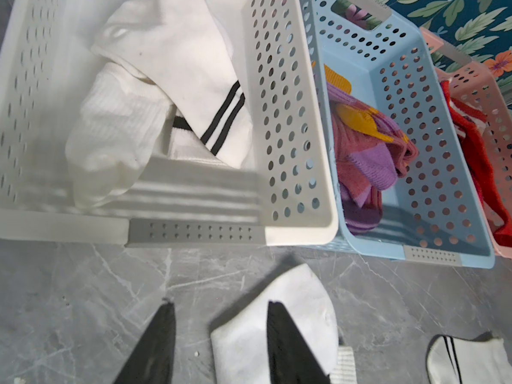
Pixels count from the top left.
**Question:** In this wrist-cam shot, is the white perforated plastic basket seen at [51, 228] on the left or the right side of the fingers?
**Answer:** left

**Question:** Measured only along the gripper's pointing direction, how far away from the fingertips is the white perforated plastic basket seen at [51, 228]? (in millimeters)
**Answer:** 34 millimeters

